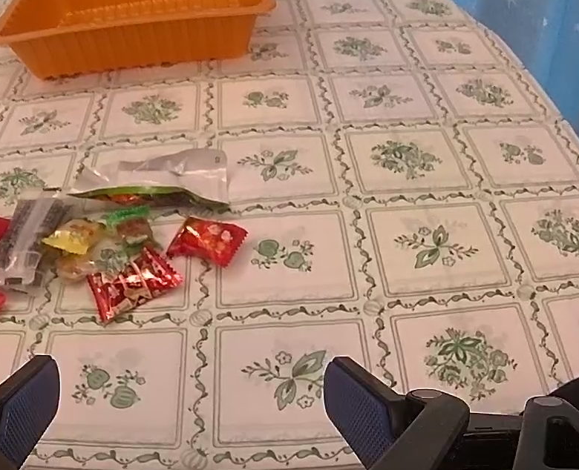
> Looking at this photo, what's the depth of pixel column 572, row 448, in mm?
78 millimeters
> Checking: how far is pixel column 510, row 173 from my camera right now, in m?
0.406 meters
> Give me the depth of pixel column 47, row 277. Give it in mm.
337 millimeters
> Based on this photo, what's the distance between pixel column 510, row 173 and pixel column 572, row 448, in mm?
360 millimeters
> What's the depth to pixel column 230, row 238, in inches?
13.6 inches
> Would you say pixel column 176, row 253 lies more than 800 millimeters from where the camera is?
no
